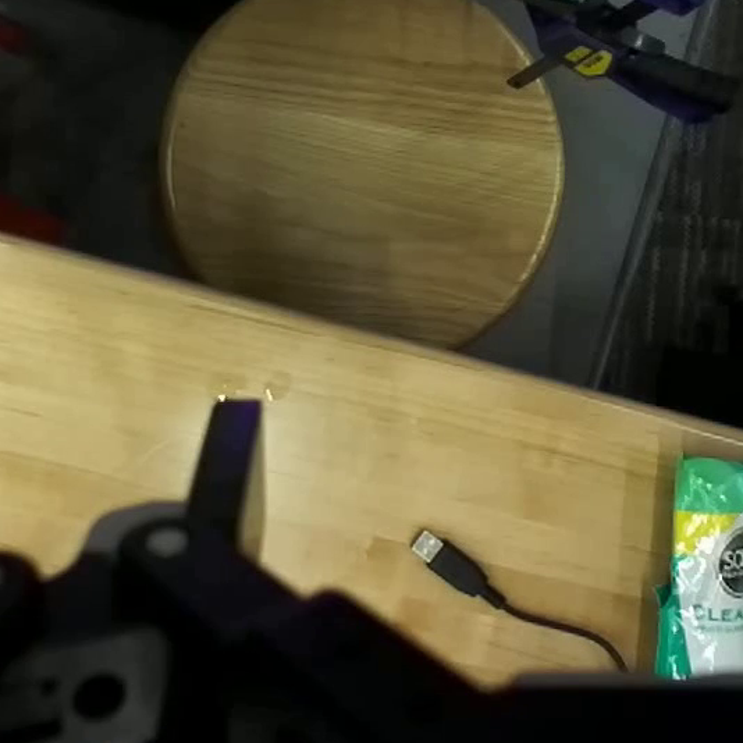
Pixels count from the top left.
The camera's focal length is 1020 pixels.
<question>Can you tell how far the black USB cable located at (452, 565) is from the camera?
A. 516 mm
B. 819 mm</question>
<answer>A</answer>
